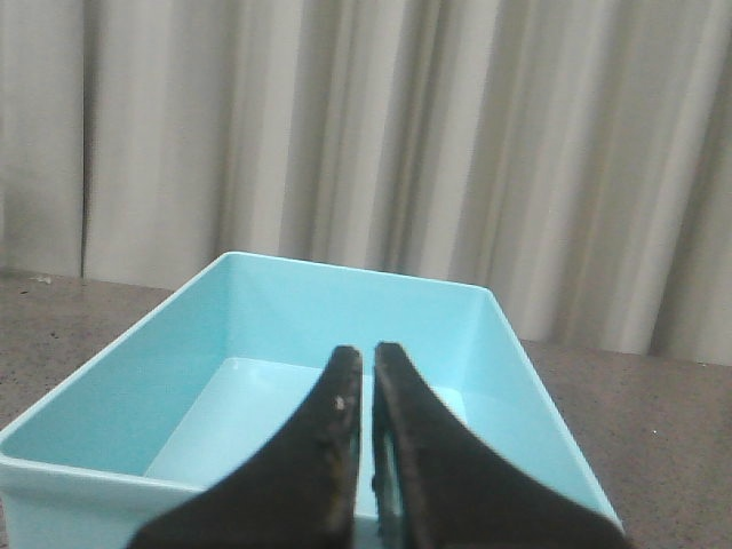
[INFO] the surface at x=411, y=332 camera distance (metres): 0.510
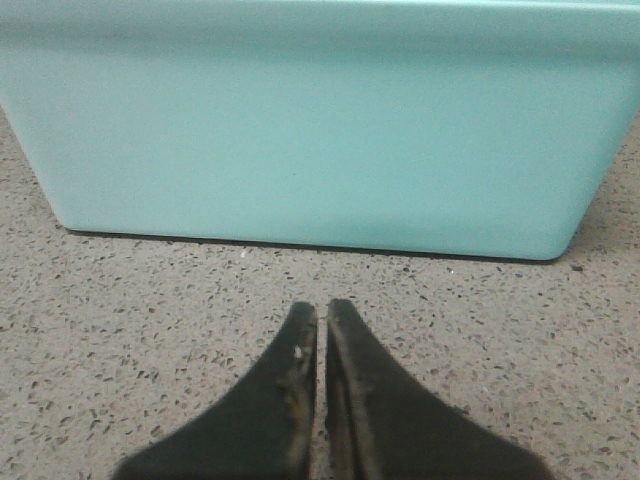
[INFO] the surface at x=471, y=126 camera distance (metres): 0.166
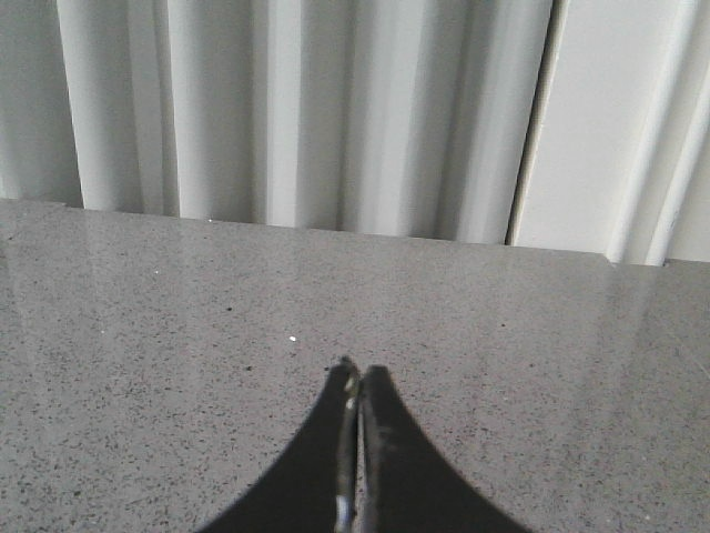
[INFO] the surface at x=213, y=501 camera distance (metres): 0.310
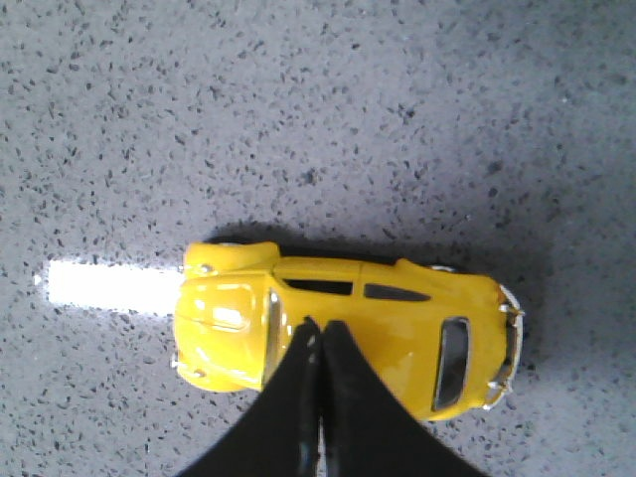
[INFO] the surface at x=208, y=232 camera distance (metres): 0.170
